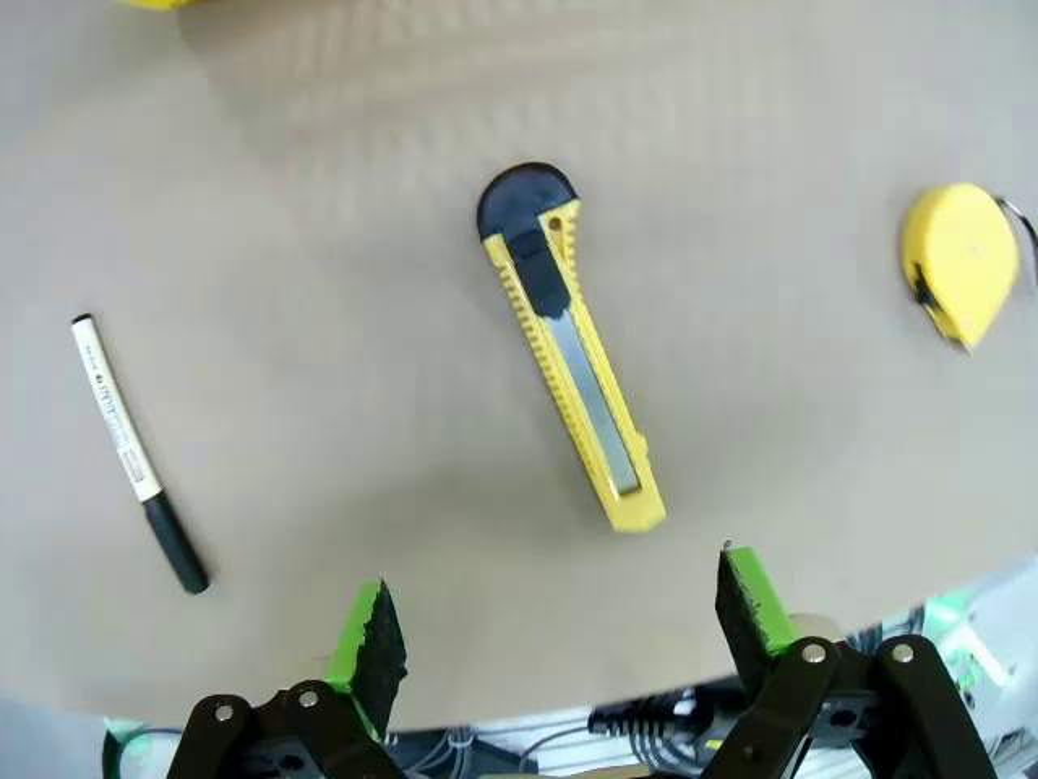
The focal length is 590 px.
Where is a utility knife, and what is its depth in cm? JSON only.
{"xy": [571, 395], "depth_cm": 21.6}
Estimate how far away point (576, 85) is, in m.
0.197
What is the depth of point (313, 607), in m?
0.246
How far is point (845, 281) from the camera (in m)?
0.214
